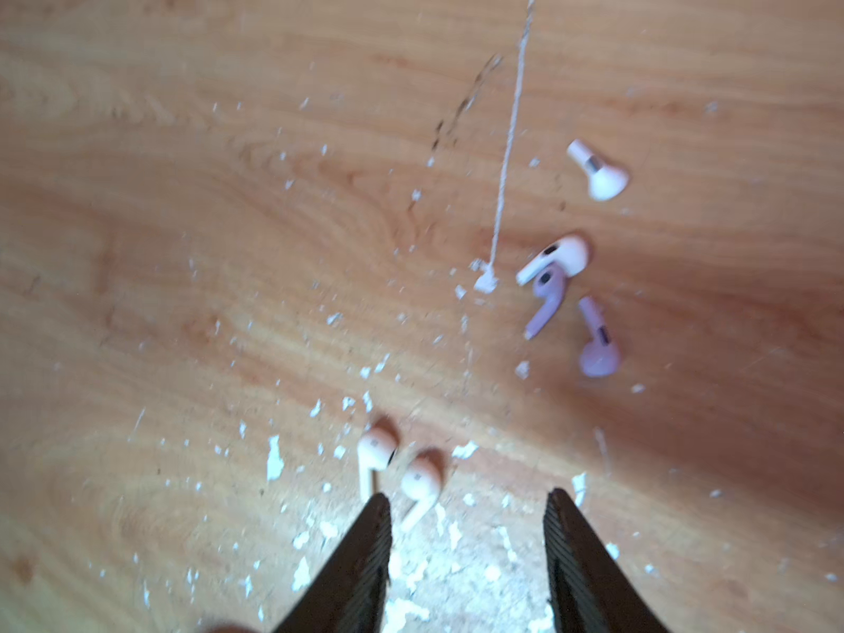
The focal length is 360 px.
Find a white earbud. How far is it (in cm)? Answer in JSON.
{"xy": [423, 482], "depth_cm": 15.8}
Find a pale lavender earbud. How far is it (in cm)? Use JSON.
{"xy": [603, 357], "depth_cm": 15.0}
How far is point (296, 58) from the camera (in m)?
0.22
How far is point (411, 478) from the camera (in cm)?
15.9
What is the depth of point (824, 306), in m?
0.15
